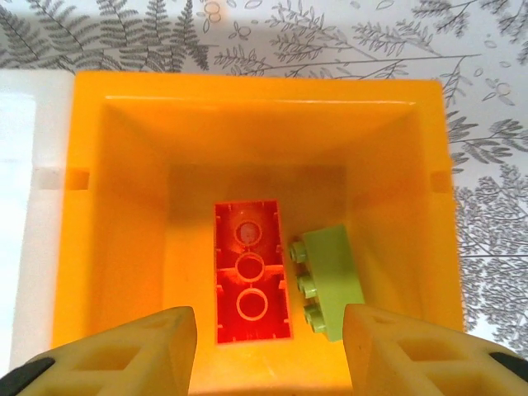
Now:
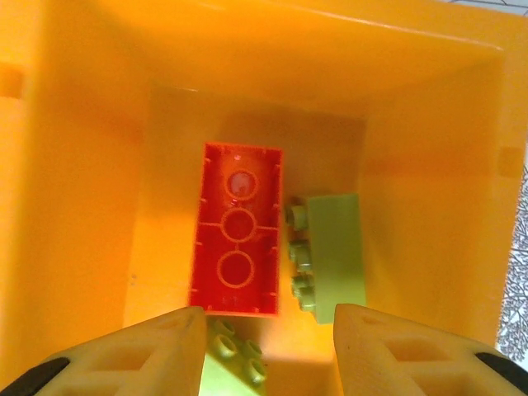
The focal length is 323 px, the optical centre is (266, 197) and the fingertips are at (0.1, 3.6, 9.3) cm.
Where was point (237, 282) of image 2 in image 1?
[255, 315]
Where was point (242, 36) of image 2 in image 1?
[231, 124]
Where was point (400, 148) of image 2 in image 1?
[370, 183]
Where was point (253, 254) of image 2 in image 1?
[265, 289]
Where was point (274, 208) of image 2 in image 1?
[277, 248]
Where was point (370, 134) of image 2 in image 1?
[349, 176]
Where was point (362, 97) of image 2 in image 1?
[334, 150]
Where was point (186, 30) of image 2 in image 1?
[191, 126]
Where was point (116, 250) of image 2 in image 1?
[151, 300]
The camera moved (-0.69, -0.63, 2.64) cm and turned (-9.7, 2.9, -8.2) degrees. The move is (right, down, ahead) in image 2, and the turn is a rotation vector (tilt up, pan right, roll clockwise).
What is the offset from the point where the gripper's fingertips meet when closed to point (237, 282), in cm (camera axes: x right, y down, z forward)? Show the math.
Match in image 1: (255, 315)
Lens distortion: small
Corrected for the turn = (255, 315) rotated by (9.7, -2.9, 8.2) degrees = (227, 253)
Parallax in y = 253 - 282 = -29 px
Pixels from centre = 253 - 197 = 56 px
Depth = (focal length · move down - pixels from centre · move ahead) / parallax = (323 · (-0.63) - 56 · 2.64) / (-29) = (-203.49 - 147.84) / (-29) = -351.33 / (-29) = 12.1 cm
Right of the camera = (x - centre x) · depth / focal length = (237 - 266) · 12.1 / 323 = -1.1 cm
Down from the camera = (y - centre y) · depth / focal length = (282 - 197) · 12.1 / 323 = 3.2 cm
From the fingertips = (right, down, depth) - fingertips = (-1.1, 3.2, 12.1) - (0.1, 3.6, 9.3) = (-1.2, -0.4, 2.8) cm
Between the fingers? no
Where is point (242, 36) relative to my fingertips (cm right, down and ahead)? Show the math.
Match in image 1: (231, 124)
Lens distortion: small
Corrected for the turn = (231, 124) rotated by (9.7, -2.9, 8.2) degrees = (227, 57)
Parallax in y = 57 - 36 = 21 px
Pixels from centre = 57 - 197 = -140 px
Depth = (focal length · move down - pixels from centre · move ahead) / parallax = (323 · (-0.63) - (-140) · 2.64) / 21 = (-203.49 - (-369.6)) / 21 = 166.11 / 21 = 7.9 cm
Right of the camera = (x - centre x) · depth / focal length = (242 - 266) · 7.9 / 323 = -0.6 cm
Down from the camera = (y - centre y) · depth / focal length = (36 - 197) · 7.9 / 323 = -3.9 cm
From the fingertips = (right, down, depth) - fingertips = (-0.6, -3.9, 7.9) - (0.1, 3.6, 9.3) = (-0.7, -7.5, -1.4) cm
Between the fingers? no
